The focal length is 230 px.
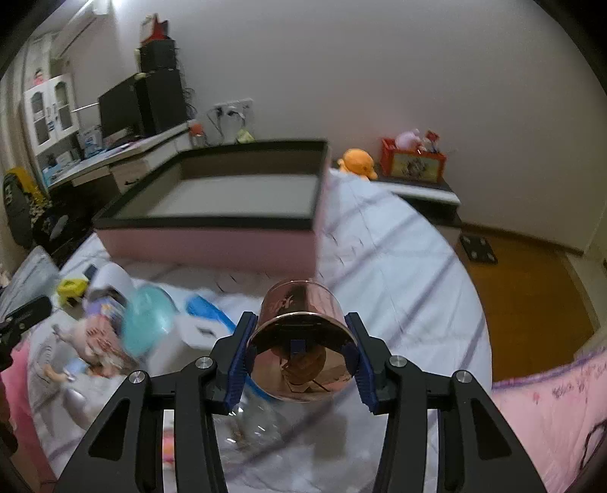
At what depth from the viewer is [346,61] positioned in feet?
2.816

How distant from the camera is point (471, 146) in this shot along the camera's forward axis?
0.996m

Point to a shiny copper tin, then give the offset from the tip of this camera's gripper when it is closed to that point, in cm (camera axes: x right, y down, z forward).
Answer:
[303, 303], offset (0.1, -1.9, -3.8)

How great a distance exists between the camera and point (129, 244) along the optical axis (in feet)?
0.713

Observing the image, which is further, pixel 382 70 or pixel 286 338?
pixel 382 70

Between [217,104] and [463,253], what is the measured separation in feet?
5.740

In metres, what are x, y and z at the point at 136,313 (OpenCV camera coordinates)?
(-0.124, 0.041, 0.145)

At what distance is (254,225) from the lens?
6.89 inches

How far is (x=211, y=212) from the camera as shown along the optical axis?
288mm

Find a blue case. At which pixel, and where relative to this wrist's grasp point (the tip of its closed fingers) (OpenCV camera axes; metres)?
[209, 308], offset (-0.068, 0.000, 0.035)

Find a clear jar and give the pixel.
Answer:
(249, 417)

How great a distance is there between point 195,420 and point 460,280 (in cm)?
22.7

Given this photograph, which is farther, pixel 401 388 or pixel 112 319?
pixel 112 319

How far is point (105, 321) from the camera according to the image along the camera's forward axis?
0.123 metres

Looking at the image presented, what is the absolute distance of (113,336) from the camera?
124 millimetres

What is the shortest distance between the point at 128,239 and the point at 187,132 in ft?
4.042

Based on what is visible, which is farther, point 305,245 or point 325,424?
point 305,245

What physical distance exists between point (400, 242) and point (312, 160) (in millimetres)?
202

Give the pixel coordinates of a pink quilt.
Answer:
[550,409]

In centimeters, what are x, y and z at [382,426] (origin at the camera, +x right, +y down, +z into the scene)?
(4.9, 9.8, 10.6)

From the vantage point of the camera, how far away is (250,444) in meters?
0.103
